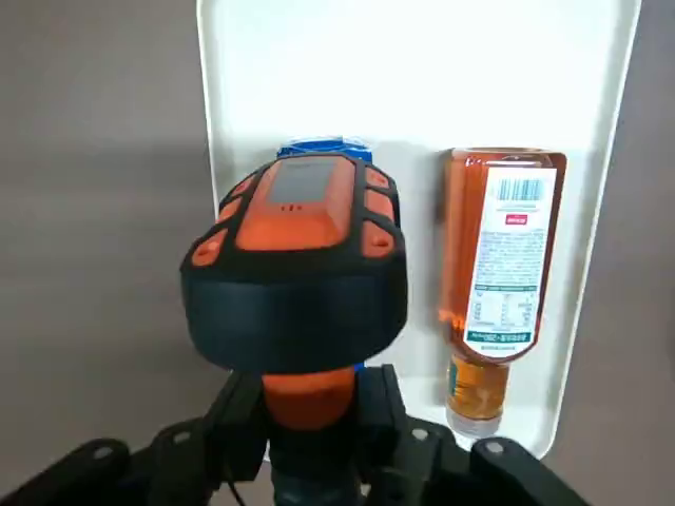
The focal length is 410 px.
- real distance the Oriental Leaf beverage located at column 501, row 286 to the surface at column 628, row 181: 129 millimeters.
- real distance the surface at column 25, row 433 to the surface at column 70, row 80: 314 millimeters.
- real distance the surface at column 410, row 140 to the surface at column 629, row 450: 323 millimeters.
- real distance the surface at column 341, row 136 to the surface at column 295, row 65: 54 millimeters.
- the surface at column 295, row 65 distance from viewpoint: 265 millimeters.
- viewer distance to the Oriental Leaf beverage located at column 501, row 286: 241 millimeters.
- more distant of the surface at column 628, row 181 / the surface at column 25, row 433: The surface at column 25, row 433.
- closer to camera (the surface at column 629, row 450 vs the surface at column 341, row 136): The surface at column 341, row 136.
